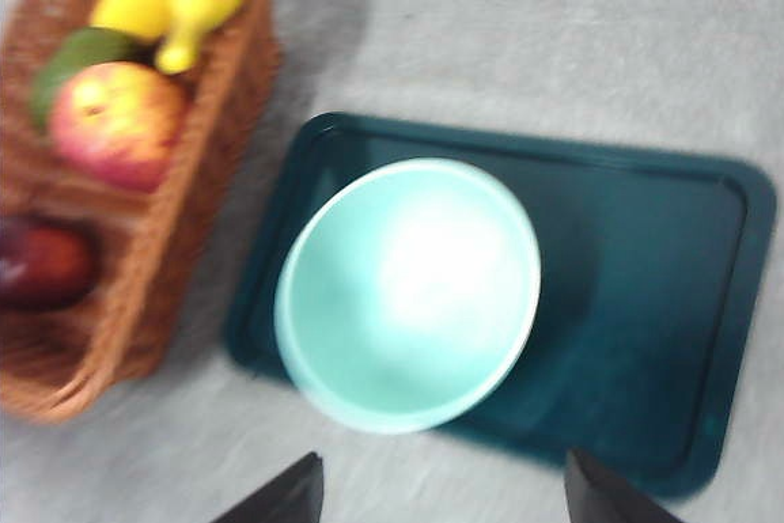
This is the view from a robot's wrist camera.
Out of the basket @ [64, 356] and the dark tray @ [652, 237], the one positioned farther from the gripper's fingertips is the basket.
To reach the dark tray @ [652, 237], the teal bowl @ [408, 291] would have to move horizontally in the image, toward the right.
